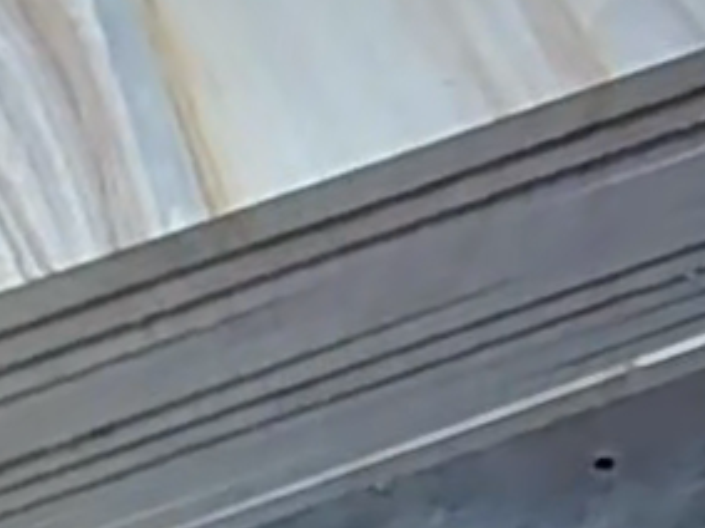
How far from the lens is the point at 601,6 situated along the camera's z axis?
1.851ft

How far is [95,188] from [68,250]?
2.4 cm

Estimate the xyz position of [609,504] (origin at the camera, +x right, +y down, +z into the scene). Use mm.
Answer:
(102, 96, 697)

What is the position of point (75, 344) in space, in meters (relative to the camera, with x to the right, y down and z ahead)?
(-0.087, 0.026, 0.572)

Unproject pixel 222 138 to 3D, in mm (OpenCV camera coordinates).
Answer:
(-39, -38, 560)

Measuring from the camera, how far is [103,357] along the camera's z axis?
58.2 cm

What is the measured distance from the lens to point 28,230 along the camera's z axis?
54.6 cm

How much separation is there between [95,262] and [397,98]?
0.10m

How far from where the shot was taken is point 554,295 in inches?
25.50

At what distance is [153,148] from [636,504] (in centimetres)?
25.5

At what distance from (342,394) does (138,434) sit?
76 mm

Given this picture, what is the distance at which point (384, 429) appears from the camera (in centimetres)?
68.7

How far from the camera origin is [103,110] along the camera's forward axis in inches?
22.61

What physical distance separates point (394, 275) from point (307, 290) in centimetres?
3.2

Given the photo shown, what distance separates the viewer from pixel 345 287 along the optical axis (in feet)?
1.95

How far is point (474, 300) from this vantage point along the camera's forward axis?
632 mm

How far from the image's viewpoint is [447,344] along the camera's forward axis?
0.65 m
